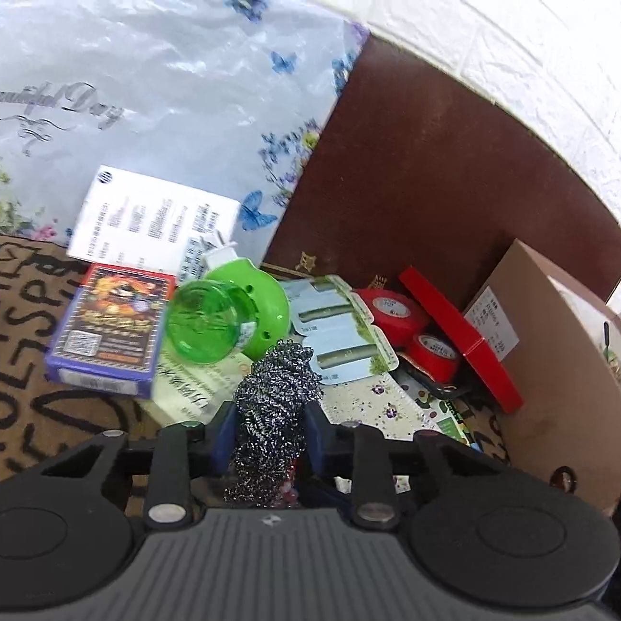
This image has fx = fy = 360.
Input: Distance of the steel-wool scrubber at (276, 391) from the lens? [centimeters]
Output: About 14.0 cm
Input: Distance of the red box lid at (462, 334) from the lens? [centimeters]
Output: About 22.4 cm
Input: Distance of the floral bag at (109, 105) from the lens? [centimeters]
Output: About 22.1 cm
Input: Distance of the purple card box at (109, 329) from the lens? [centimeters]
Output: About 18.2 cm
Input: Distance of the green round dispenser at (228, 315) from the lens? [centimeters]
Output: About 18.2 cm
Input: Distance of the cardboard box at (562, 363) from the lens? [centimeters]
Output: About 20.9 cm
